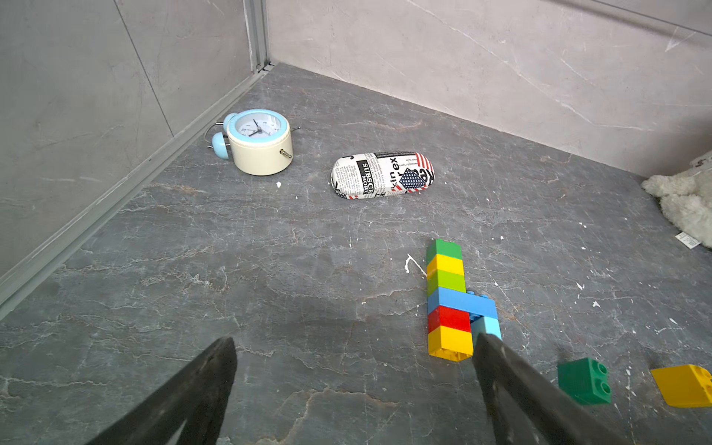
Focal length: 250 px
If something struck the blue brick at (x=478, y=306) on its left as seen in the photo, would the blue brick at (x=478, y=306) move toward the edge or the middle of the frame?
The edge.

Is the blue brick at (x=478, y=306) lost if only the left half of the frame is kept?
Yes.

